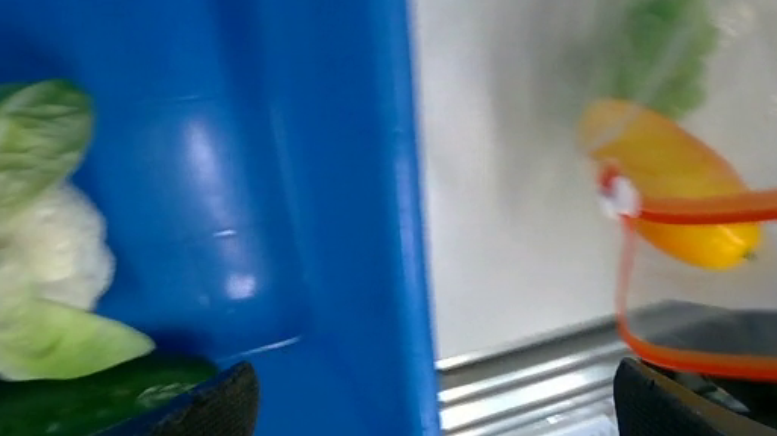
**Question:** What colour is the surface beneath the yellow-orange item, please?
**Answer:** It's whitish or light grey.

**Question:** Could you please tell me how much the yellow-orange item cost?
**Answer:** Sorry, the photo can't show its price.

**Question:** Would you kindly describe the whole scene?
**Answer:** A blue container on the left holds what looks like a cauliflower with green leaves, along with a dark green vegetable. To the right, a yellow-orange item and something leafy and green lie on a pale surface, with an orange-red strip in front. The picture is rather blurry, and dark gripper parts show at the bottom edge.

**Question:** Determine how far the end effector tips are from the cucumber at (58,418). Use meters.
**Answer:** 0.261

